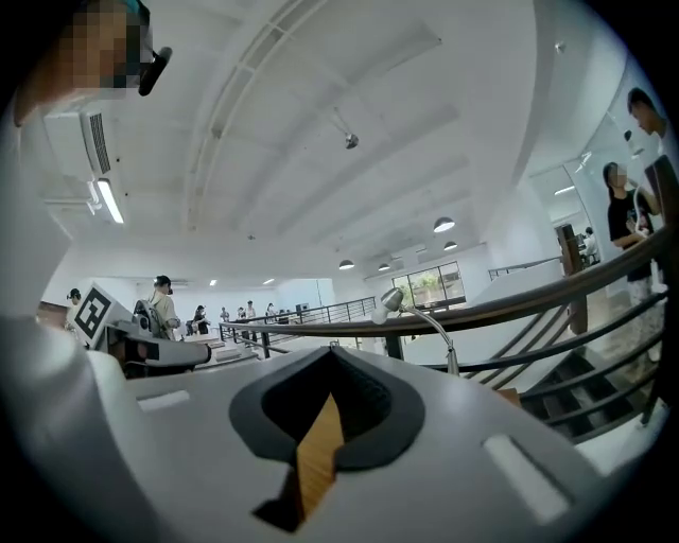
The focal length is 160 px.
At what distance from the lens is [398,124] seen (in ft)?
6.669

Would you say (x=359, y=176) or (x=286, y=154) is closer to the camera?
(x=286, y=154)

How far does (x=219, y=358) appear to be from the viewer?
1.179 metres

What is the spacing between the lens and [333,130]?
2.040 m

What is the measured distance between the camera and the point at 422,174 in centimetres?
316.1

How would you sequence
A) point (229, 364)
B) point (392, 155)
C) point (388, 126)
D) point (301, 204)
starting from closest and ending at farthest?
point (229, 364) → point (388, 126) → point (392, 155) → point (301, 204)

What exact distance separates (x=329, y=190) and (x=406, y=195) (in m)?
2.059

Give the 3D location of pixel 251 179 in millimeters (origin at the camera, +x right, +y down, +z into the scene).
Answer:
(-1665, -1694, 2621)

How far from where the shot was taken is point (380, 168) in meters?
2.978

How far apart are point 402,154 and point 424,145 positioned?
474 millimetres

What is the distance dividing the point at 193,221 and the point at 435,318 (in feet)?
14.826

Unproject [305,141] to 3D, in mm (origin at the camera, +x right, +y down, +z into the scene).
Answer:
(-544, -2019, 2138)

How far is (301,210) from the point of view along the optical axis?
155.19 inches

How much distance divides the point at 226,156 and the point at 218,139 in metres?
0.498

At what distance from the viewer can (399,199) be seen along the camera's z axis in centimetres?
401.8

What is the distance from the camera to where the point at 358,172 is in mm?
3043

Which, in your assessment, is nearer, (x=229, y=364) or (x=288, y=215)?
(x=229, y=364)
